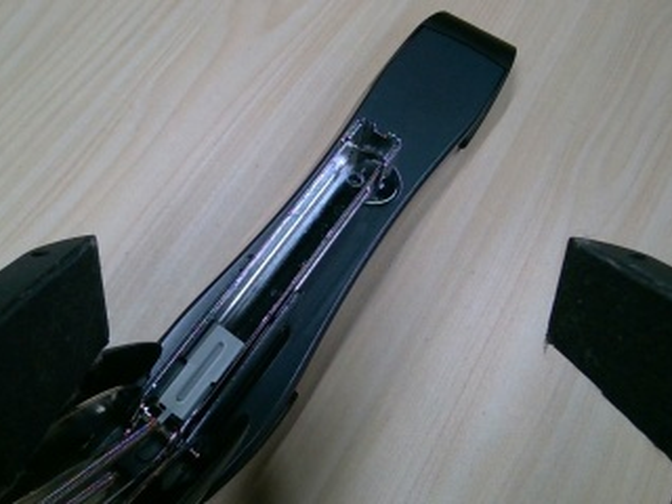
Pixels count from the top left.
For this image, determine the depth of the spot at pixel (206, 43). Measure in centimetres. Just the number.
22.6

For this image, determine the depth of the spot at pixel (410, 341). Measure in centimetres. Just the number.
18.4

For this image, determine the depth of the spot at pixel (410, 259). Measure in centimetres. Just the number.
19.5

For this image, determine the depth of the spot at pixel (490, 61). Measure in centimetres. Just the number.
21.3

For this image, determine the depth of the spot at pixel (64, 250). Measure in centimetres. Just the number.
7.8

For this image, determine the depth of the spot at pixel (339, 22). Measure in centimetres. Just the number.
23.7

